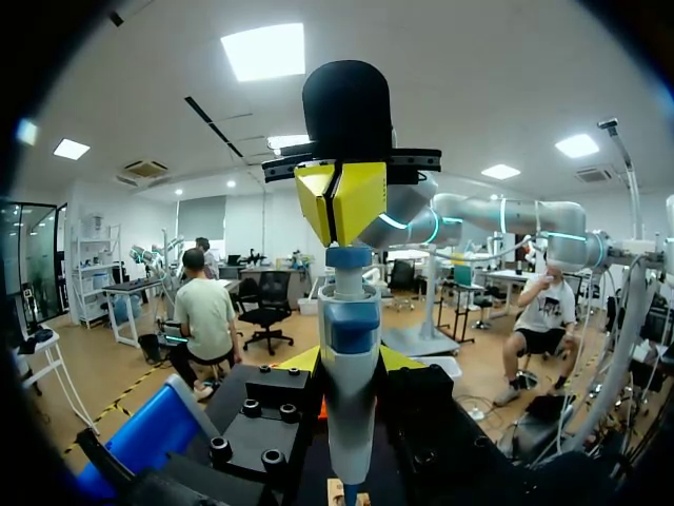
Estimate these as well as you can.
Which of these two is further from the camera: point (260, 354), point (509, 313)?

Point (509, 313).

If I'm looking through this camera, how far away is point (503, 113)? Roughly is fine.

Approximately 5 ft.

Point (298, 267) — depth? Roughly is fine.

Approximately 13 ft.

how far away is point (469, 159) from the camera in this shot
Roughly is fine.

Approximately 10 ft.

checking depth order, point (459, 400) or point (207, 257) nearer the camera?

Point (459, 400).

